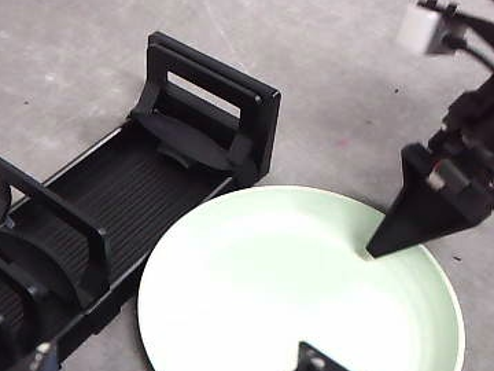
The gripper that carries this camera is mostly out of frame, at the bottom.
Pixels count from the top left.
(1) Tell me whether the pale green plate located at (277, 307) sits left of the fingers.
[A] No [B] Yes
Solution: A
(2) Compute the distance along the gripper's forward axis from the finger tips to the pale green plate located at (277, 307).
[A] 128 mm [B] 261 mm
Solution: B
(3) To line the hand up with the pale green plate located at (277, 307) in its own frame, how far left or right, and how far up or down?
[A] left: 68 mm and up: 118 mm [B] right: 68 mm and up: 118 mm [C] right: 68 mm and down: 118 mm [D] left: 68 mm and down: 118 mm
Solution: C
